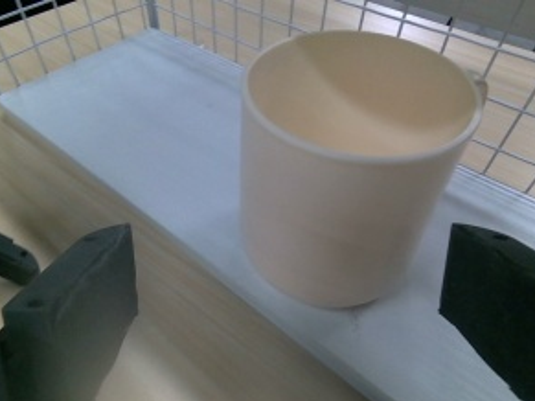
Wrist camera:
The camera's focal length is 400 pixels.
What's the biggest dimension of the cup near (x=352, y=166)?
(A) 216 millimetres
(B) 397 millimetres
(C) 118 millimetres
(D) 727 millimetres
C
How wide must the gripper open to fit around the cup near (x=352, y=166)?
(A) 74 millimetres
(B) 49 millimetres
A
